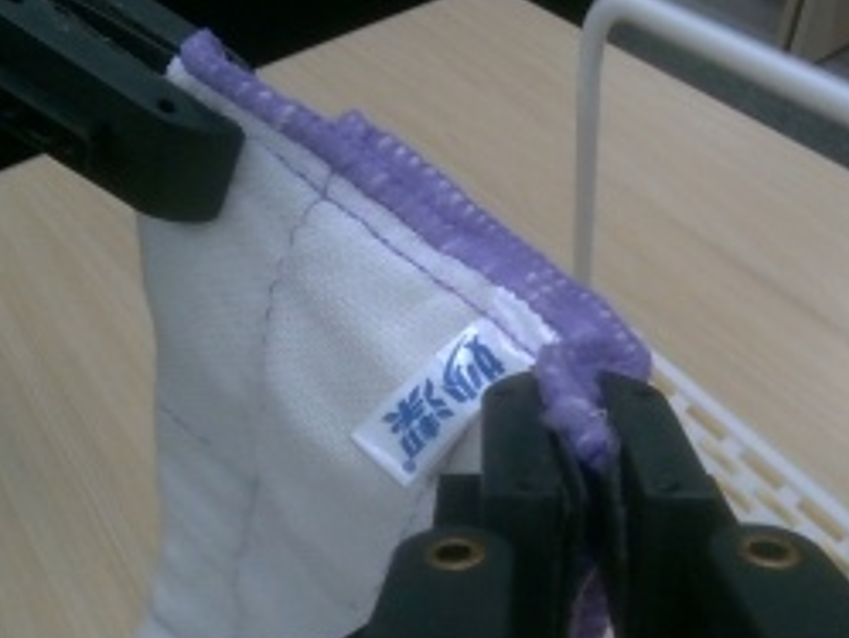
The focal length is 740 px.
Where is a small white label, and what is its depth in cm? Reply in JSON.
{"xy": [421, 421], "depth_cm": 10.4}
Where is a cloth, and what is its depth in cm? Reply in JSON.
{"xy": [356, 301], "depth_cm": 11.3}
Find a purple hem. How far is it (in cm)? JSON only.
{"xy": [594, 346], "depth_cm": 10.3}
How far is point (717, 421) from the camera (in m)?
0.335
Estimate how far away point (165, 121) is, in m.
0.116
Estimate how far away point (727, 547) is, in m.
0.069
